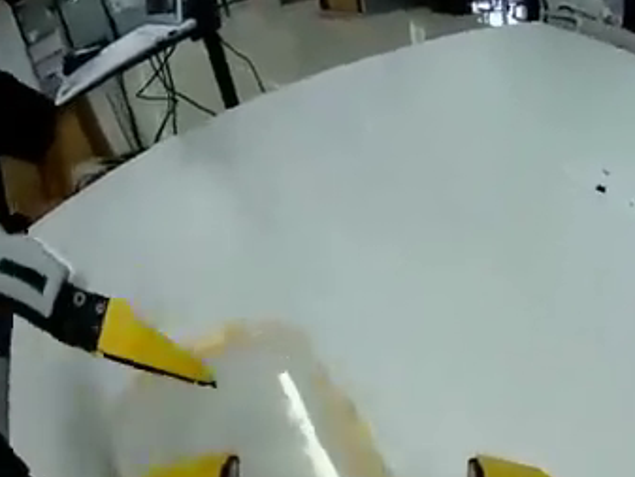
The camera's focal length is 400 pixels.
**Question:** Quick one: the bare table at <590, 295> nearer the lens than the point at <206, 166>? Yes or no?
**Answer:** Yes

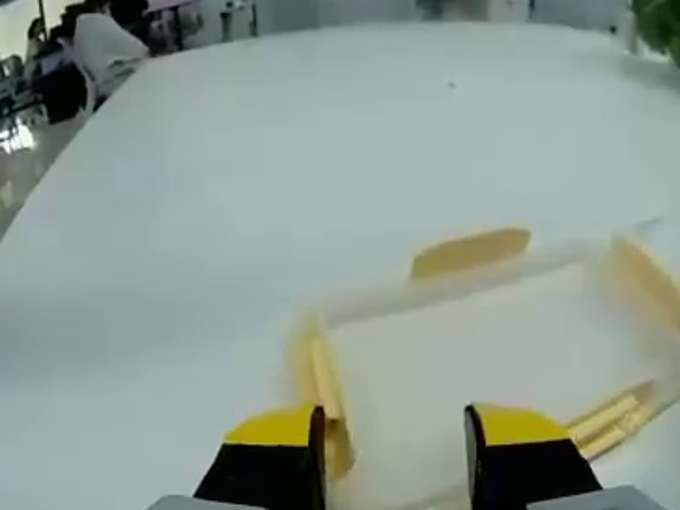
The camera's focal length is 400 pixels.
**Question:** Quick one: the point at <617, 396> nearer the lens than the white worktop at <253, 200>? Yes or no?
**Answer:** Yes

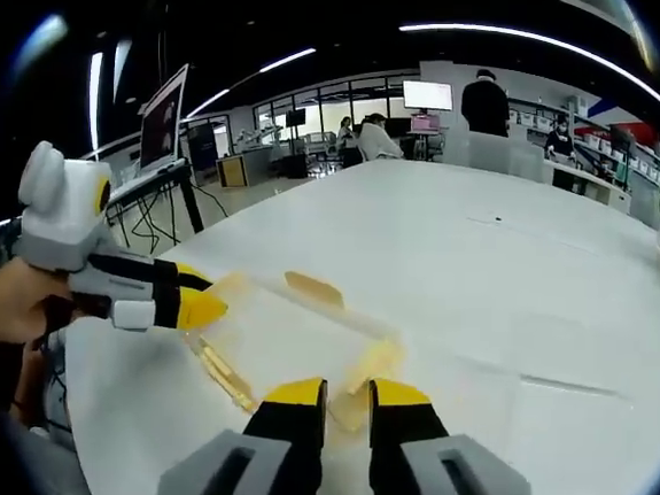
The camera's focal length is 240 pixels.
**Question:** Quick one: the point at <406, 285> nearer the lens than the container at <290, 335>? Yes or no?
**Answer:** No

